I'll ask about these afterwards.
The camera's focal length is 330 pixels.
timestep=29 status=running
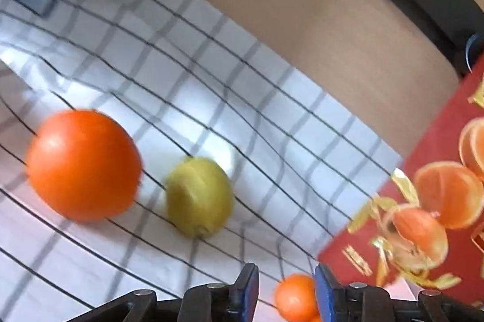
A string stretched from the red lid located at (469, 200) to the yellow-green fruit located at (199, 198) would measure 29 centimetres.
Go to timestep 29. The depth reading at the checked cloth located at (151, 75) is 28 centimetres.
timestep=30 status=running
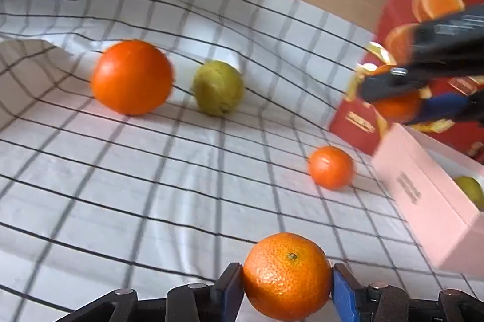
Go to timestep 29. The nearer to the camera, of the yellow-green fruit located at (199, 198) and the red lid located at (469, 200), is the yellow-green fruit.
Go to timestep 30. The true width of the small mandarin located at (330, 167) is 5 centimetres.
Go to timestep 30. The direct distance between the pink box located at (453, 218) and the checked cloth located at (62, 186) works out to 31 centimetres.
